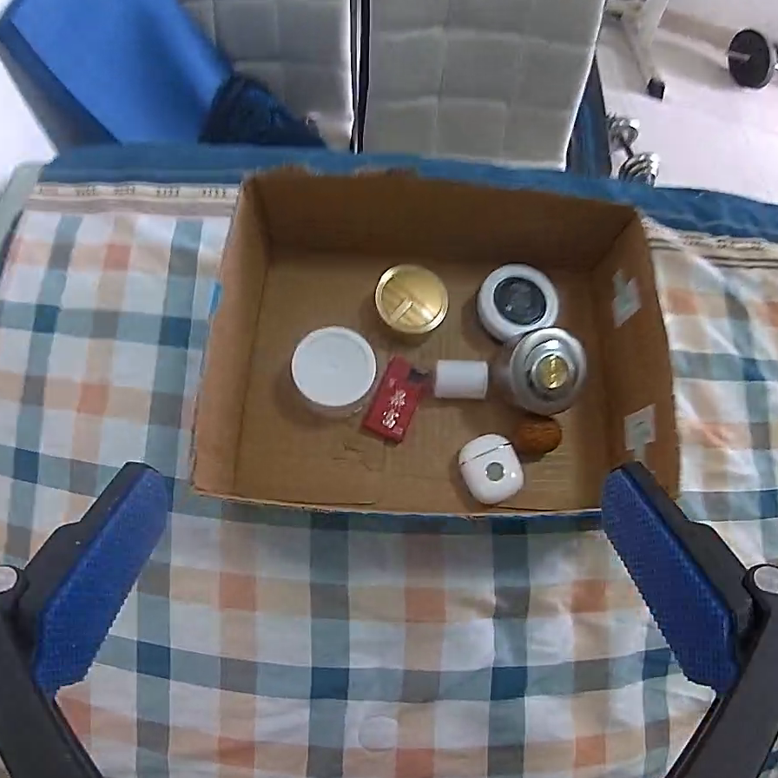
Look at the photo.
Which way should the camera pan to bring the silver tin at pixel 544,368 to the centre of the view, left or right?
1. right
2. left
1
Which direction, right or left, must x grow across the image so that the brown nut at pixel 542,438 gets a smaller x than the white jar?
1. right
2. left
2
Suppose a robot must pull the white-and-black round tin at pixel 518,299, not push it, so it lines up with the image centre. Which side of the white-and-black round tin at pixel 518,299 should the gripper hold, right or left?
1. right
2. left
2
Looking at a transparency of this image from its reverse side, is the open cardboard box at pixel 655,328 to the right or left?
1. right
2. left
2
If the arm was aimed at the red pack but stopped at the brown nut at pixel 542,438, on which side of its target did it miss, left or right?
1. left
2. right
2
